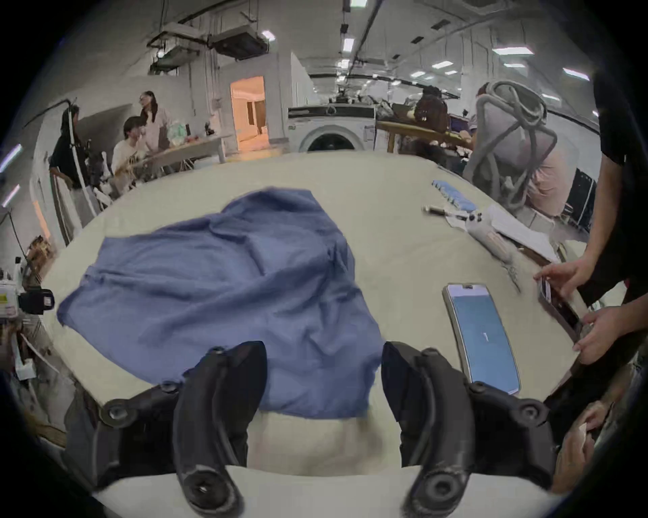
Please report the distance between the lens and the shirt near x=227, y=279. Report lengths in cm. I'd say 22.2 cm.
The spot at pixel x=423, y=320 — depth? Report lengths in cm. About 18.3 cm.
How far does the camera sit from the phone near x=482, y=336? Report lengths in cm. 14.9 cm from the camera.
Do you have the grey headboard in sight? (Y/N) N.
